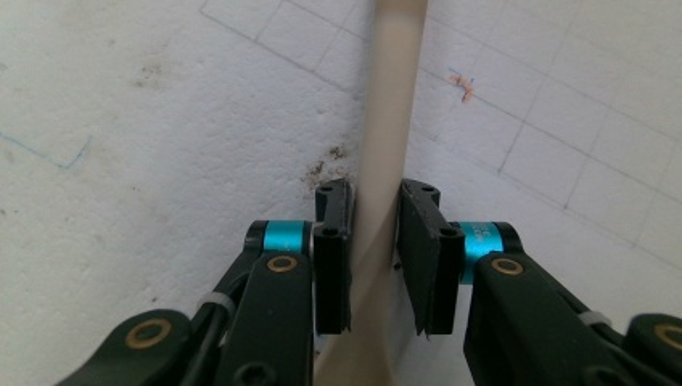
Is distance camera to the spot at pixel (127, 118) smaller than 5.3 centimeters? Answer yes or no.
No.
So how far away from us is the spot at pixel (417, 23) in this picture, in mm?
About 101 millimeters.
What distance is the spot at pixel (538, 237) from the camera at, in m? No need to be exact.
About 0.11 meters.
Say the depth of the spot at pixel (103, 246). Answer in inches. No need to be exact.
About 4 inches.
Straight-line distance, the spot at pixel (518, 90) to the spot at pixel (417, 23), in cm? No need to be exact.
About 5 centimeters.
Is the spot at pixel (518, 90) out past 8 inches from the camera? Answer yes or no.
No.
